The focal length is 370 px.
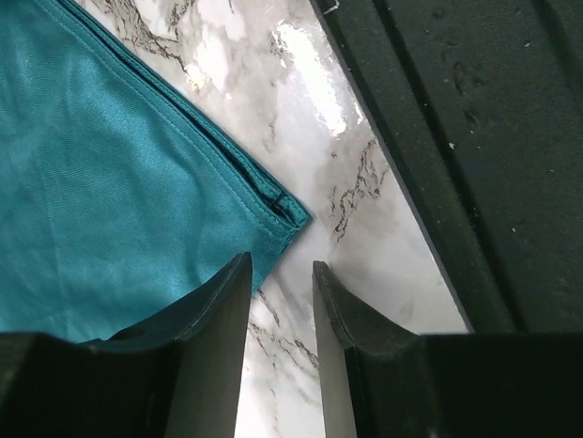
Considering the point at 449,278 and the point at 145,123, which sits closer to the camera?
the point at 449,278

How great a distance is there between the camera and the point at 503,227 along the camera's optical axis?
0.417ft

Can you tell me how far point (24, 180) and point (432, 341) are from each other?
25.7cm

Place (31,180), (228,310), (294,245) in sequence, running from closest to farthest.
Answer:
1. (228,310)
2. (294,245)
3. (31,180)

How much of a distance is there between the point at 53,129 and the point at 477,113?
0.690ft

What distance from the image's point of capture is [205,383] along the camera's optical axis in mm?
78

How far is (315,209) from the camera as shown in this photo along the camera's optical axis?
154 mm

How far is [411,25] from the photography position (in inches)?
5.05

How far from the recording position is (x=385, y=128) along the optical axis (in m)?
0.138

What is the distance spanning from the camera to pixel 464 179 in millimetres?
130

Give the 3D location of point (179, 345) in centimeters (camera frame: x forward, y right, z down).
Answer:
(6.5, -2.0, 2.3)

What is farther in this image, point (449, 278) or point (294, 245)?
point (294, 245)

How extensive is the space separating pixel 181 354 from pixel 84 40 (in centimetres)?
18.3

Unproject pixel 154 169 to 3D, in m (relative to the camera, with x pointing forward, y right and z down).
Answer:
(0.179, -0.067, -0.024)

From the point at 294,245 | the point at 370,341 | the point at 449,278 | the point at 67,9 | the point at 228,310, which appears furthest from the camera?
the point at 67,9

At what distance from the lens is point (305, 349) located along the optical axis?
0.167 m

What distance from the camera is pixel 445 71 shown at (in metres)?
0.127

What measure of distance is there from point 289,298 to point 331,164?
0.063 metres

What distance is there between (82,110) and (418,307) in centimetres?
18.9

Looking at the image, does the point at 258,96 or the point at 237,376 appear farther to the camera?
the point at 258,96

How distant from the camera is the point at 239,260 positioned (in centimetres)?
13.9

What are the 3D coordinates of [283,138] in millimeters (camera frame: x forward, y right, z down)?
(154, -4, -33)

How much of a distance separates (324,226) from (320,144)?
0.111ft
